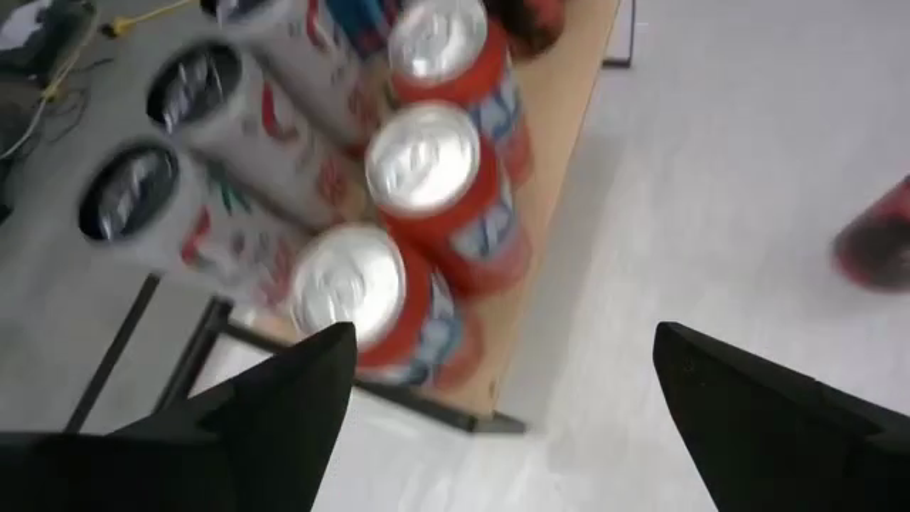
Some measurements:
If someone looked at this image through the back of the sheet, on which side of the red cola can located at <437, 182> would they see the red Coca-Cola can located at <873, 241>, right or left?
left

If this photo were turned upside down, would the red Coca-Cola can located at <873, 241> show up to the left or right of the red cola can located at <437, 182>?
left

